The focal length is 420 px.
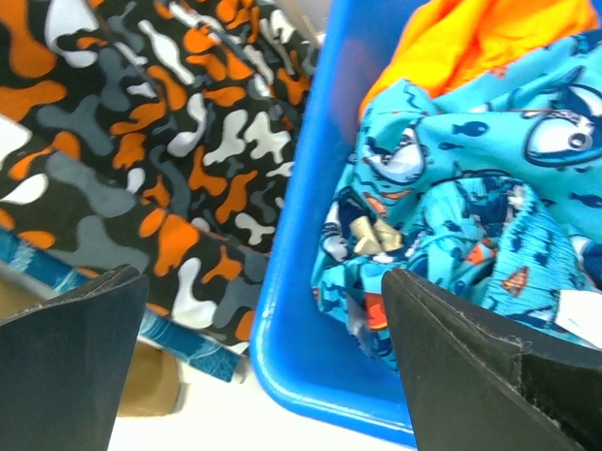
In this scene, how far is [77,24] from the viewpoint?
0.842ft

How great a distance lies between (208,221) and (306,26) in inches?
8.60

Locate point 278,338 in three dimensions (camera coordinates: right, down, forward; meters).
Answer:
(-0.014, 0.069, 0.256)

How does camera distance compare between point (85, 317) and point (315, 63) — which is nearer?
point (85, 317)

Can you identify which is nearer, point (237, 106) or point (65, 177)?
point (65, 177)

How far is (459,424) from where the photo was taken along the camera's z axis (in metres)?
0.093

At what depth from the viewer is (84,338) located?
9.6 centimetres

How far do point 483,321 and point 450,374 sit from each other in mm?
14

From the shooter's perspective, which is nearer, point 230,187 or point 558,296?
point 558,296

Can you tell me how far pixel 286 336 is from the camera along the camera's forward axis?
261 mm

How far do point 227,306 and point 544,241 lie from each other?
0.629 feet

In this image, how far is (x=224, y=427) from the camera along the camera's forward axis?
14.88 inches

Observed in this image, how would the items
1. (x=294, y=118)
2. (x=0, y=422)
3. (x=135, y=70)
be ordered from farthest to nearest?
1. (x=294, y=118)
2. (x=135, y=70)
3. (x=0, y=422)

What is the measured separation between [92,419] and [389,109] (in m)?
0.246

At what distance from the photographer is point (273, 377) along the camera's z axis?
24.2 cm

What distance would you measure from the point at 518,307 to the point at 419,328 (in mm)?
126

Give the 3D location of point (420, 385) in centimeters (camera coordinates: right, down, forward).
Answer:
(3.2, 4.3, 11.6)

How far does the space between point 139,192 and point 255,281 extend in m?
0.121

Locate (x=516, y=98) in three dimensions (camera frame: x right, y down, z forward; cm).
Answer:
(13.3, -7.9, 26.8)

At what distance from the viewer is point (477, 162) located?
263 millimetres

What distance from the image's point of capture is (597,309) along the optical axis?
0.649 ft

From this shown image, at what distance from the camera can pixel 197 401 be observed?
40.2cm

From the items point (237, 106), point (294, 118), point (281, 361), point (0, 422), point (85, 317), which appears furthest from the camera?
point (294, 118)
